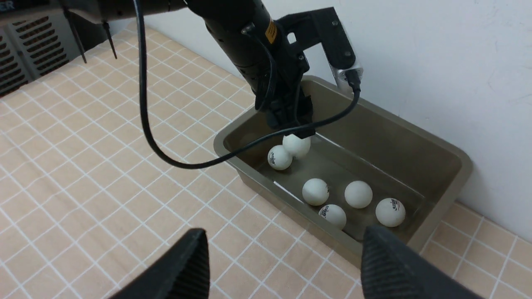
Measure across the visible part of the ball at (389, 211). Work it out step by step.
True size: about 3.9 cm
Endpoints: (379, 202), (400, 222)
Size in pixels = sqrt((400 - 379)^2 + (222 - 202)^2) = 29 px
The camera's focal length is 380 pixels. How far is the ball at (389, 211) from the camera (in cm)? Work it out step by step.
Distance = focal length * true size / size in pixels = 380 * 3.9 / 29 = 51.1 cm
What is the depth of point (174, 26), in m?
0.836
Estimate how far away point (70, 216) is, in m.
0.553
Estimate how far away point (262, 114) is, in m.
0.587
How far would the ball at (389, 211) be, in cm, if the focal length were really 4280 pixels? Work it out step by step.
Distance = focal length * true size / size in pixels = 4280 * 3.9 / 29 = 575.6 cm
